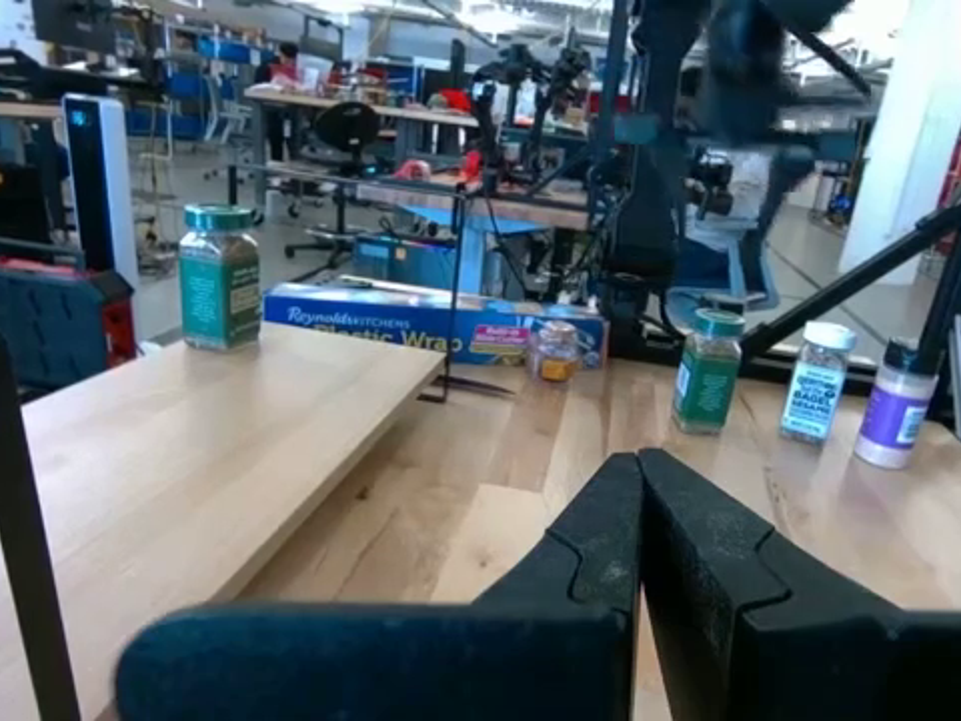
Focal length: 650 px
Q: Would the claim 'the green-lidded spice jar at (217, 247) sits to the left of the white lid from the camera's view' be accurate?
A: yes
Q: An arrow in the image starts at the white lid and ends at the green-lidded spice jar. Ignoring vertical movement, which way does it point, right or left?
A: left
